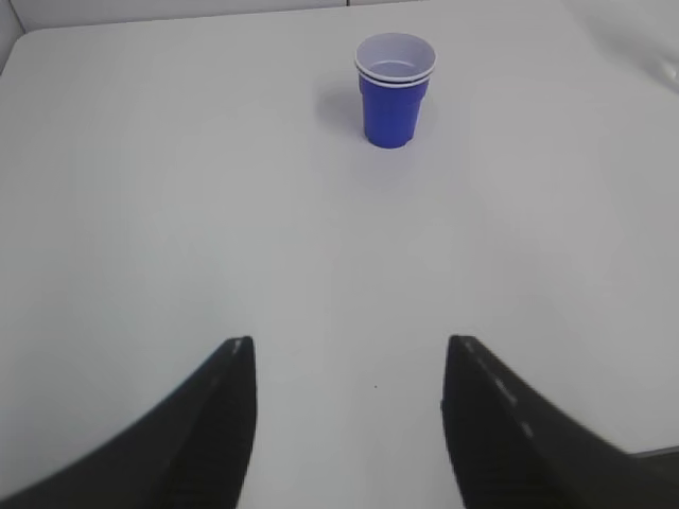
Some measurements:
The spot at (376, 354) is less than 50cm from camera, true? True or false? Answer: True
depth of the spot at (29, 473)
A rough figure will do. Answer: Around 32cm
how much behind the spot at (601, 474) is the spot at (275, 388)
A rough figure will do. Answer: Around 28cm
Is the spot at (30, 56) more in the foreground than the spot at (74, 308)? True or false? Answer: False
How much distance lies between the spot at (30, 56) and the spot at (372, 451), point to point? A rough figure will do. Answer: Around 56cm
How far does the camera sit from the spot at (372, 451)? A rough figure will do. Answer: Around 32cm
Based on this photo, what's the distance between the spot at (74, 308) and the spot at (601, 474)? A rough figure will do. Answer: Around 39cm
